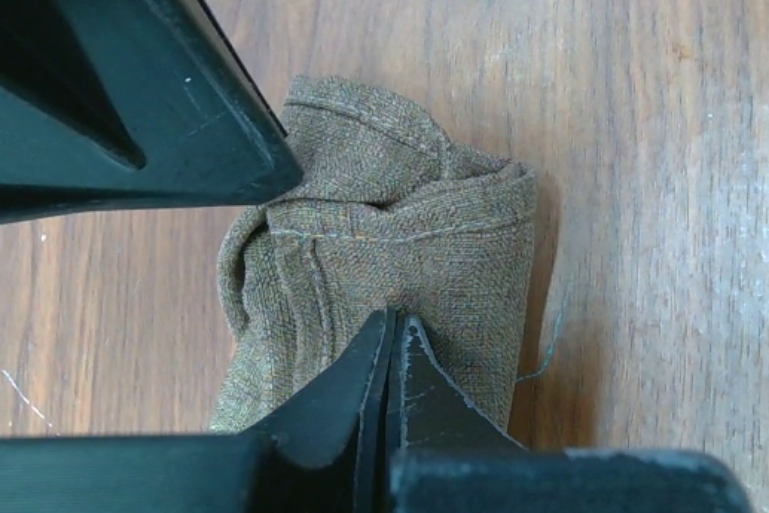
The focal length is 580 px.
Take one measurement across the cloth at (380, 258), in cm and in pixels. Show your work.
Physical size ≈ 8.3 cm
Edge pixels: (221, 251), (530, 265)
Size in pixels = √((530 - 221)² + (265 - 251)²) = 309 px
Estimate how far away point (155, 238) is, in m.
0.196
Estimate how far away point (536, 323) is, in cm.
15.1
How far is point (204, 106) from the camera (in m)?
0.096
